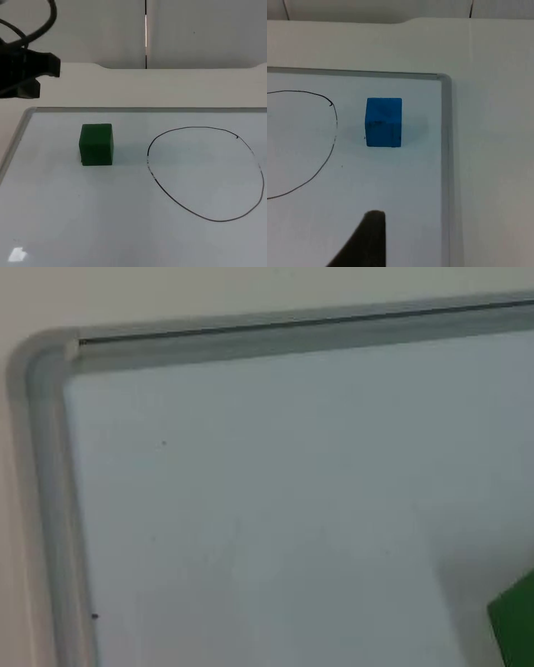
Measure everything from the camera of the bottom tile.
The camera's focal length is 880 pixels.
Work out whether pixel 283,326 or the whiteboard seen at 283,587 is the more distant one. Tell me briefly.
Pixel 283,326 lies farther out.

Tell me the distance from the viewpoint to pixel 77,441. Tell me briefly.
Estimated at 300 mm.

Distance between pixel 454,495 and the whiteboard seen at 283,587 please
Tell me briefly.
Somewhere around 70 mm.

Give me the depth of pixel 163,332. Tell me briefly.
About 319 mm from the camera.

What depth would a depth sensor at the camera report for pixel 508,512? Tell me briefly.
Pixel 508,512 sits about 304 mm away.

Please determine how far apart pixel 163,332 and pixel 77,296 are. Tell me briefly.
Roughly 33 mm.

